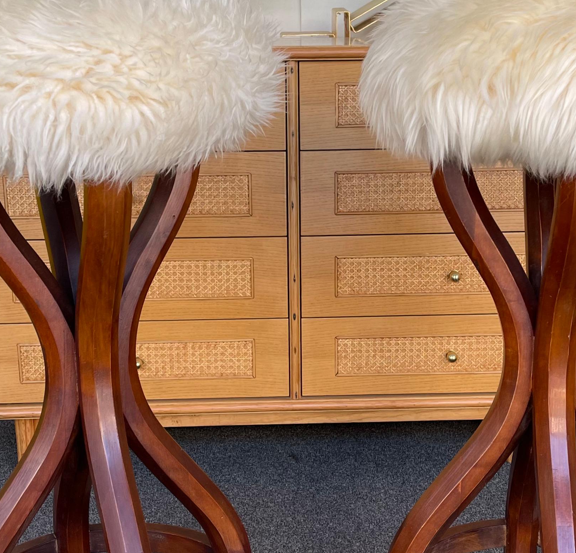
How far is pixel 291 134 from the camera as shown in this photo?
1.80 metres

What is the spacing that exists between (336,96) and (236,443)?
788mm

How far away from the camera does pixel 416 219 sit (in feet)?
6.07

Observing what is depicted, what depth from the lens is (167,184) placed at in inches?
43.2

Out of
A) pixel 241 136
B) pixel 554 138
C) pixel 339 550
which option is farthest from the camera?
pixel 339 550

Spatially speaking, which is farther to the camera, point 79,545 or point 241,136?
point 79,545

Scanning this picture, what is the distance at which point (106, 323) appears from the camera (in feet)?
3.51

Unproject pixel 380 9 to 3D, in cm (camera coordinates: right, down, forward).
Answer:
(18, -53, 194)

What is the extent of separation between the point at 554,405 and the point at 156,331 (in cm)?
98

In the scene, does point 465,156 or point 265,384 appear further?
point 265,384

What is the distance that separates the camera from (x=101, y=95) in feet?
2.96

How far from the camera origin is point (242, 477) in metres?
1.91

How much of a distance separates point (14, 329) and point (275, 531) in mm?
644

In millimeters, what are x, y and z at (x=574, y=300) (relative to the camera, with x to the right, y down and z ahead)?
(316, 27, 1045)

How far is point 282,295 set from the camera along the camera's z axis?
1.87 meters

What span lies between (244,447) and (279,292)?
40 centimetres

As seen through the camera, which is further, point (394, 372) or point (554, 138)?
point (394, 372)

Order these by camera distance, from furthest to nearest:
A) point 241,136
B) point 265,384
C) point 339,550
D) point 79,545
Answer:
point 265,384
point 339,550
point 79,545
point 241,136

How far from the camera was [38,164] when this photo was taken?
3.01ft

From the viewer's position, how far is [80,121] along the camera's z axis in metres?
0.90

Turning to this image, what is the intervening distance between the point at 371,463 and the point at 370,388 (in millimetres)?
170

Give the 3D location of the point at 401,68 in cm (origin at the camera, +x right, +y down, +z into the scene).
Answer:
(12, -21, 101)

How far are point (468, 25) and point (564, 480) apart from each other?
1.66 feet
